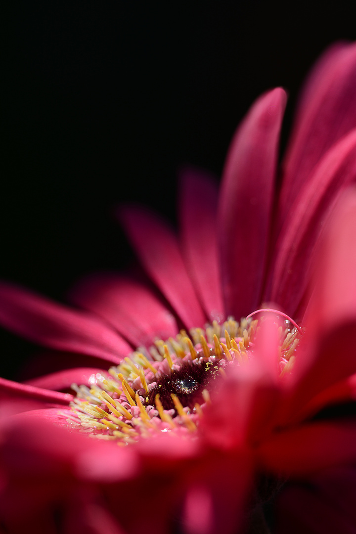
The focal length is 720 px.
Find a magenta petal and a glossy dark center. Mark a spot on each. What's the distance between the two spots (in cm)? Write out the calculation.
Magenta petal: at (248, 203), depth ≈ 7.9 cm
Glossy dark center: at (184, 384), depth ≈ 7.5 cm
Difference across the image ≈ 2.0 cm
Depth difference = 7.9 - 7.5 = 0.4 cm
Total distance = √(difference across the image² + depth difference²) = √(2.0² + 0.4²) = 2.0 cm
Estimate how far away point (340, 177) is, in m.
0.068
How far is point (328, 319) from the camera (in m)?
0.048
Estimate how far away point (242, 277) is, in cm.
8.1
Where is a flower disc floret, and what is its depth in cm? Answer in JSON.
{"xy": [170, 381], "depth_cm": 7.8}
